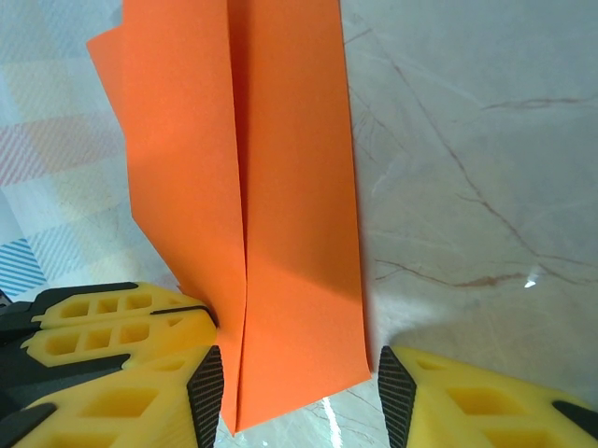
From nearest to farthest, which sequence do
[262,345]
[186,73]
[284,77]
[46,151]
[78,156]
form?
[284,77]
[186,73]
[262,345]
[78,156]
[46,151]

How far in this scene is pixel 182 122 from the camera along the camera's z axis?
0.11m

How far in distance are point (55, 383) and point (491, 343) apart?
0.413 feet

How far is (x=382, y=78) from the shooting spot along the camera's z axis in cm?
6.6

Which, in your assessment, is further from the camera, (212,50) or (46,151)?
(46,151)

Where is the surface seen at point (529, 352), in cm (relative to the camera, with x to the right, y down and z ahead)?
(4.3, 2.3, 6.6)

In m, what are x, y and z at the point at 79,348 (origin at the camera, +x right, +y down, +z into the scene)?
(-0.075, 0.043, 0.128)

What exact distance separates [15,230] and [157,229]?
1.885ft

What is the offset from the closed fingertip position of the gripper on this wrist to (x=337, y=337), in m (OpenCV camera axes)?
(0.011, -0.004, 0.010)

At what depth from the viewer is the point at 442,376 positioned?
7.1 cm

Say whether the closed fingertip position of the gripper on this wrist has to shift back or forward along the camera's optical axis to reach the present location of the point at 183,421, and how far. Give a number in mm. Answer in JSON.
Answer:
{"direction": "back", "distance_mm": 27}

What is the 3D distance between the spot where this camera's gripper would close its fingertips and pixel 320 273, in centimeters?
2.3

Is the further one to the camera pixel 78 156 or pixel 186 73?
pixel 78 156

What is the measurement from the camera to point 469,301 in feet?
0.23

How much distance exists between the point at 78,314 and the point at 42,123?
0.15m

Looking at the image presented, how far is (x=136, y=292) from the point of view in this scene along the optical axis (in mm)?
159

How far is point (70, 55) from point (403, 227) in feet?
0.55

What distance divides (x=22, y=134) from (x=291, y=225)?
303 millimetres

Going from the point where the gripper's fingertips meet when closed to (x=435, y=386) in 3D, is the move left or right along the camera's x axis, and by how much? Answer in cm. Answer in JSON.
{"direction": "right", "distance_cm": 2.4}

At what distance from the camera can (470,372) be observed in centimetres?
7.2

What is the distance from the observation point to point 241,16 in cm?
8.2

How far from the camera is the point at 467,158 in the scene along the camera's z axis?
0.06 meters

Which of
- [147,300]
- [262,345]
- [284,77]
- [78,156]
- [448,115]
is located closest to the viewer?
[448,115]

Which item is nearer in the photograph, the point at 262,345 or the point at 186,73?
the point at 186,73

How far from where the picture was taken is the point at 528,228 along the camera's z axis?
5.8 centimetres

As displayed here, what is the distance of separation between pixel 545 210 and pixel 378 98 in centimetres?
3.3

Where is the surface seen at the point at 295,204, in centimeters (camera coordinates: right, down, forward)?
(0.0, -0.5, 9.3)
